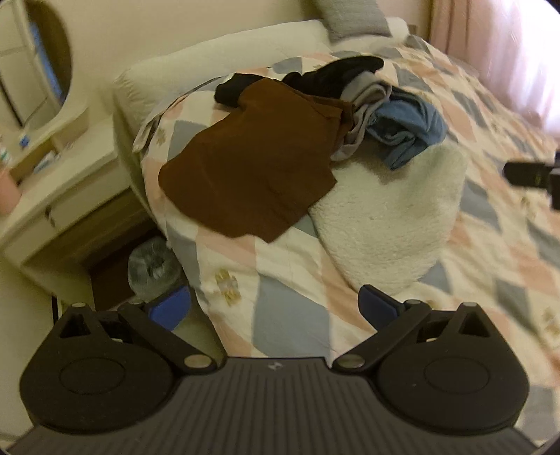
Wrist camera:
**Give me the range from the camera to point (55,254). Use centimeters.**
79.9 cm

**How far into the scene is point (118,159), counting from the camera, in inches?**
24.2 in

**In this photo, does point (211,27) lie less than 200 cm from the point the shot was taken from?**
Yes

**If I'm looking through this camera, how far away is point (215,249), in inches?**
17.9 in

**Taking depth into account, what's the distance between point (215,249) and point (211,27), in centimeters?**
83.6 cm

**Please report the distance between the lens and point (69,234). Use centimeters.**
87.3 cm

